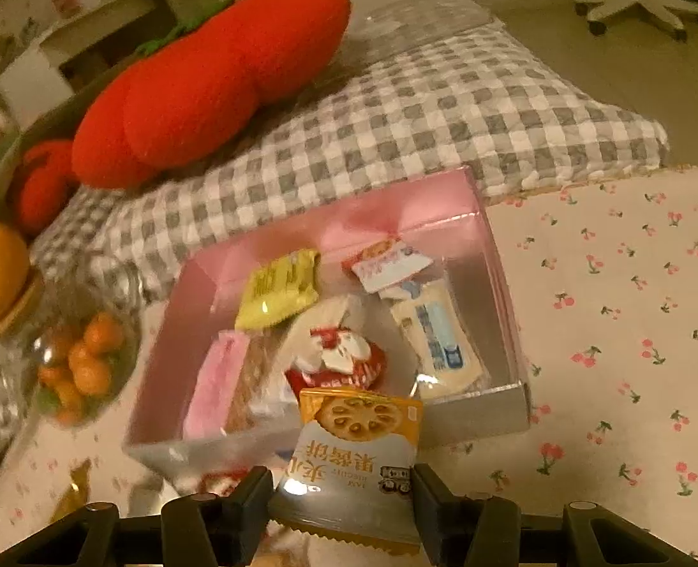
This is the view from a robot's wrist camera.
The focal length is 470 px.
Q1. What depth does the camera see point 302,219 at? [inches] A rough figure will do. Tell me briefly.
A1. 15 inches.

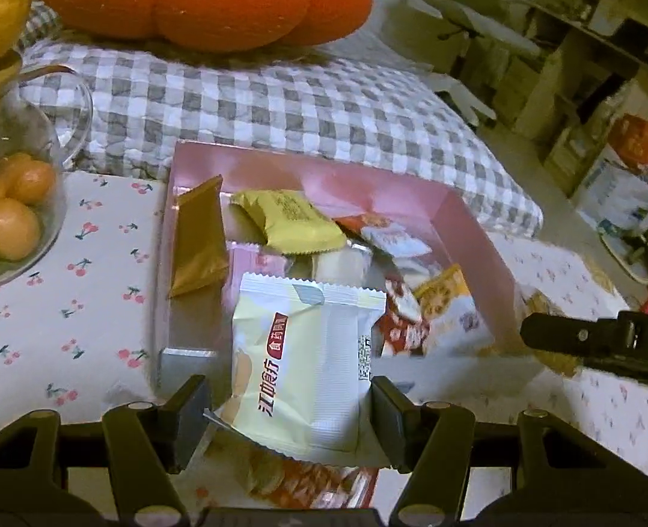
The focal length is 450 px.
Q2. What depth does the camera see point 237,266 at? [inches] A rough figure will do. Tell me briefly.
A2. 10 inches.

